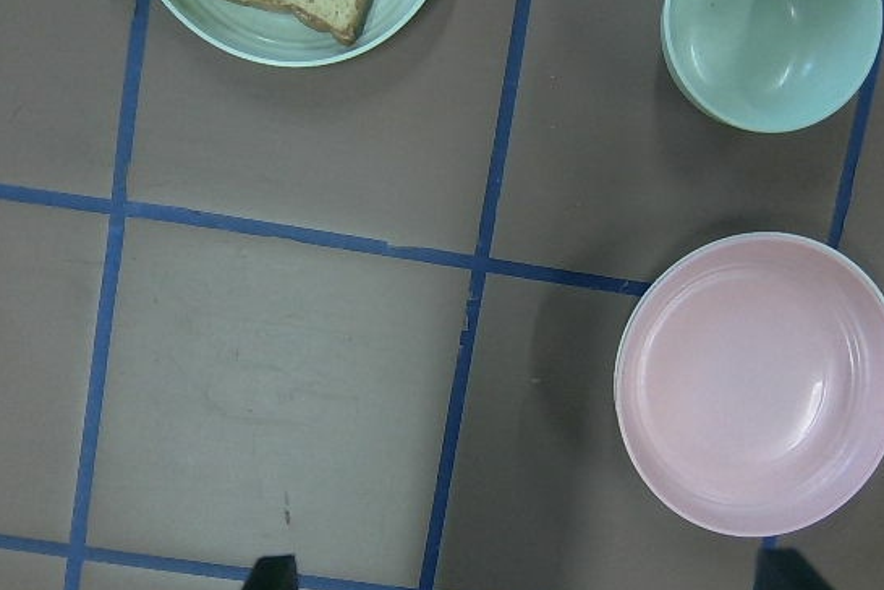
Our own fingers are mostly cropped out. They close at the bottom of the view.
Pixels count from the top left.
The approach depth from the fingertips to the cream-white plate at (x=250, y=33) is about 34 cm.
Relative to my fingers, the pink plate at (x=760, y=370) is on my right.
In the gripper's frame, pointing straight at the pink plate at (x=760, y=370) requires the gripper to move down.
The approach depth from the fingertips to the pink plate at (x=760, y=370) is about 37 cm.
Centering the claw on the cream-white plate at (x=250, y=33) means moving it 15 cm left and 19 cm up.
